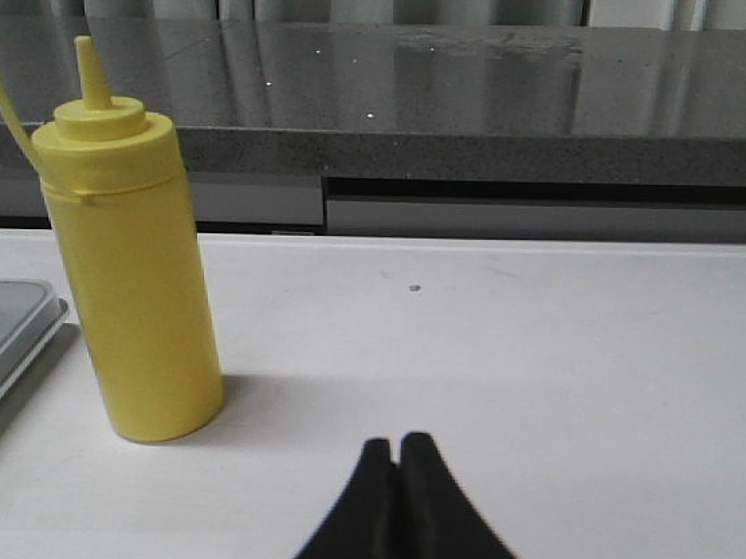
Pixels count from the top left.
Robot, how far forward along the approach axis is the bottle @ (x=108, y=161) from your fingertips, in inches? Just the number. Answer: 7.1
Move the jaws to point at the bottle: how far each way, in inches? Answer: left 4.9, up 1.2
